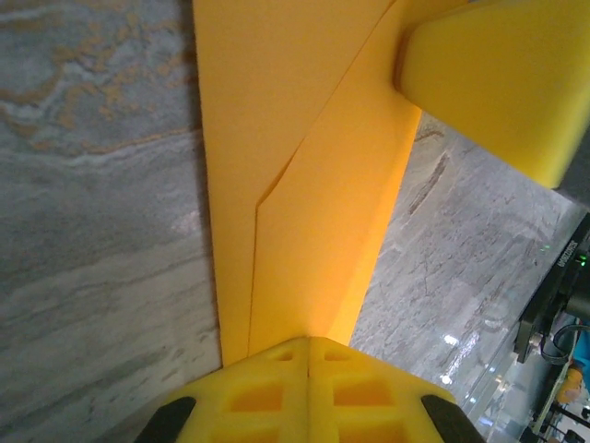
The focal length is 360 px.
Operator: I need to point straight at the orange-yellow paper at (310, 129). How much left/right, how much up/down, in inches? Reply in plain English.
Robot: 0.0 inches right and 2.3 inches up should do it.
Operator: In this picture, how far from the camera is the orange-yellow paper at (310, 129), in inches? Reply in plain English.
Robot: Maybe 2.7 inches.
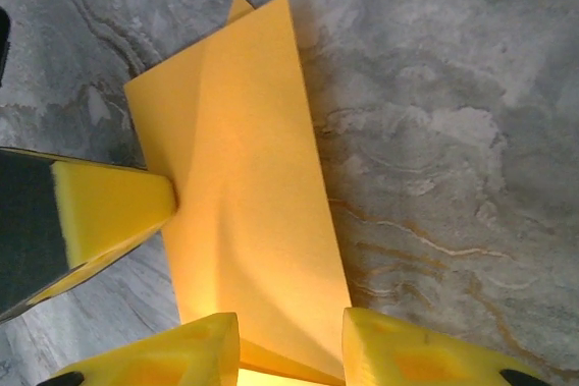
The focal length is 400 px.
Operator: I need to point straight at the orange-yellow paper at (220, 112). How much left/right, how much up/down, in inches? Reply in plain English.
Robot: 0.8 inches left and 1.5 inches up should do it.
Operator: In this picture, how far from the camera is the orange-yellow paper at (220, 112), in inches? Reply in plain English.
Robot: Maybe 4.7 inches.
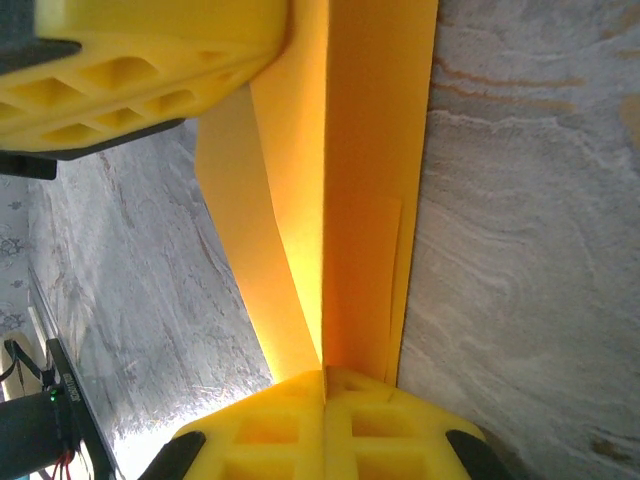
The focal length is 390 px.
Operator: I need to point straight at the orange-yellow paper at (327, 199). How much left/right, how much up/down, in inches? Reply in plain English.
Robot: 0.0 inches right and 1.8 inches up should do it.
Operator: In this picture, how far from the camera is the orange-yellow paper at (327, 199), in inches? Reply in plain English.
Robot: Maybe 3.2 inches.
